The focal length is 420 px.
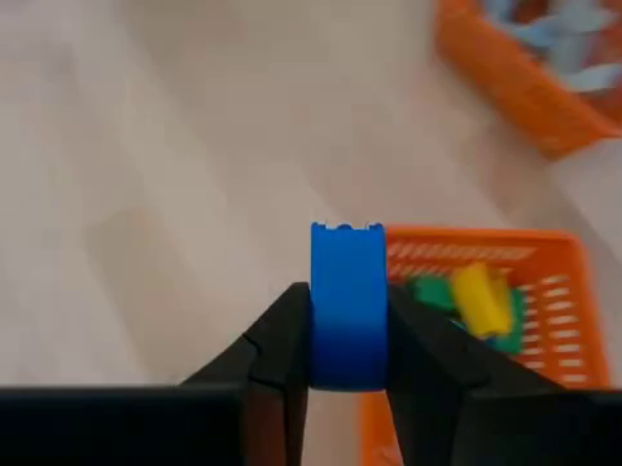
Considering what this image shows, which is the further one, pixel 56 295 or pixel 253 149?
pixel 253 149

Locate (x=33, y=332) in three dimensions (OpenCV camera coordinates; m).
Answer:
(-0.156, 0.055, 0.231)

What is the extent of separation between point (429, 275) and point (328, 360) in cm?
15.7

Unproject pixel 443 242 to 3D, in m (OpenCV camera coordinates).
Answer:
(0.066, 0.005, 0.209)

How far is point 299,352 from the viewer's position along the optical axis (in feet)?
0.25

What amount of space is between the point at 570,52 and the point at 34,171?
0.37 meters

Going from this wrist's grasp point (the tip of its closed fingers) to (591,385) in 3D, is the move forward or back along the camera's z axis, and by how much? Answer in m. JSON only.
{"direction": "forward", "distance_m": 0.082}

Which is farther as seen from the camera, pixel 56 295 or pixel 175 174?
pixel 175 174

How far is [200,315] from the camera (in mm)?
239

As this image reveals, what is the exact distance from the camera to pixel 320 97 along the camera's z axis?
0.29 meters

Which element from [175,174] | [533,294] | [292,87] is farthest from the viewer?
[292,87]

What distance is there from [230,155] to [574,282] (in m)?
0.21

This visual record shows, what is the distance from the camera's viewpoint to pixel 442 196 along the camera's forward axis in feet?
0.90

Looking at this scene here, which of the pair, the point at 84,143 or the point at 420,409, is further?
the point at 84,143

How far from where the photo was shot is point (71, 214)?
25.5 centimetres

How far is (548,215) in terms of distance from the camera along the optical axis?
0.27 metres

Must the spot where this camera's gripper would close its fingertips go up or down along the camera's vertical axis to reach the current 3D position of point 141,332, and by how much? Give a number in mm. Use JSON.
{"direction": "down", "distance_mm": 37}

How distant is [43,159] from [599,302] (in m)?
0.36

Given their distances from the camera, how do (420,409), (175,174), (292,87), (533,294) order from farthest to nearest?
(292,87)
(175,174)
(533,294)
(420,409)

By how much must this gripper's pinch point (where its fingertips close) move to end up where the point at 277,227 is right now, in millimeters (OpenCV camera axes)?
(-30, -22, 150)

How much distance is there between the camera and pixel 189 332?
236 mm

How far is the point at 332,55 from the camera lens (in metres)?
0.31

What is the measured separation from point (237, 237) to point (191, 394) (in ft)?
0.74

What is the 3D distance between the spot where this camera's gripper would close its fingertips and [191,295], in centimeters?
15.6

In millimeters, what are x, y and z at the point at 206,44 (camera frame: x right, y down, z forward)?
(-76, -137, 303)

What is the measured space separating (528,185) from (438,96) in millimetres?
87

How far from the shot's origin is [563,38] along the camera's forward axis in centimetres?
28.8
